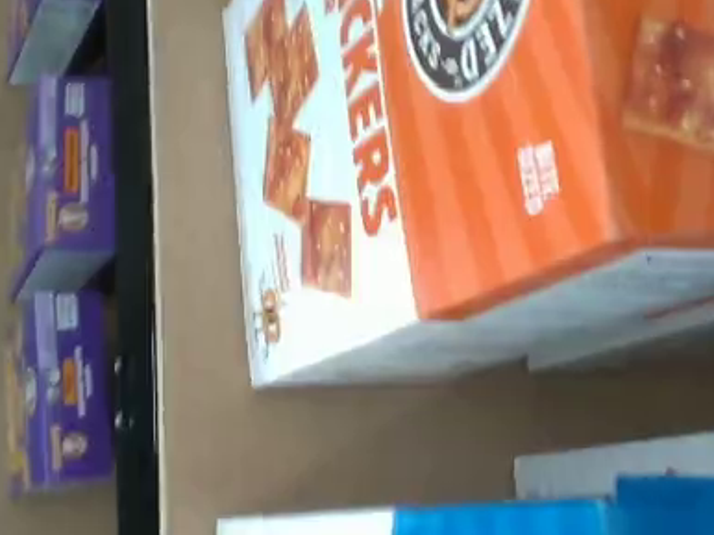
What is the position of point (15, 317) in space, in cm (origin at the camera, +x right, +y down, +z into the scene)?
(-30.3, 4.4, 100.5)

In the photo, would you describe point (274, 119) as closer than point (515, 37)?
No

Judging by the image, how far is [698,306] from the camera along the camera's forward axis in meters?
0.338

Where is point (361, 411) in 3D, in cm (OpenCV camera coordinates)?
(0.2, 5.2, 40.0)

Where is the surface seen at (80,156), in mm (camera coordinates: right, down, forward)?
(-210, -84, 860)

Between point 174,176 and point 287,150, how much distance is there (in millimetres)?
66

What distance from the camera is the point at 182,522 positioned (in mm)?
365

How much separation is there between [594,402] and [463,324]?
176mm

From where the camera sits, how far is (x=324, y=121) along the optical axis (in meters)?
0.316

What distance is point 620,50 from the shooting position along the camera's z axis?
0.671 ft

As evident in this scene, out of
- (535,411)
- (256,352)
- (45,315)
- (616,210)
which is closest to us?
(616,210)

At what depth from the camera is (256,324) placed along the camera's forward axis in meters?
0.378

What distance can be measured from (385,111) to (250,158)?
11.0cm

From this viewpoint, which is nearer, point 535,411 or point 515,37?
point 515,37

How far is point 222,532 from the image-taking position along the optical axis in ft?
1.179

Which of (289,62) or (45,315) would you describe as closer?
(289,62)

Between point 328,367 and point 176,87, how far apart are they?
0.410 ft

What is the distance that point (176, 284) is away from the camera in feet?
1.262

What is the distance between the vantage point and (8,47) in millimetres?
1076

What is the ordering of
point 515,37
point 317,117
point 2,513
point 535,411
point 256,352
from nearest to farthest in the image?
point 515,37 < point 317,117 < point 256,352 < point 535,411 < point 2,513

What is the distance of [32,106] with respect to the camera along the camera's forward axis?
0.897 metres

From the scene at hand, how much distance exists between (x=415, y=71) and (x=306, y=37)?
7.5 centimetres
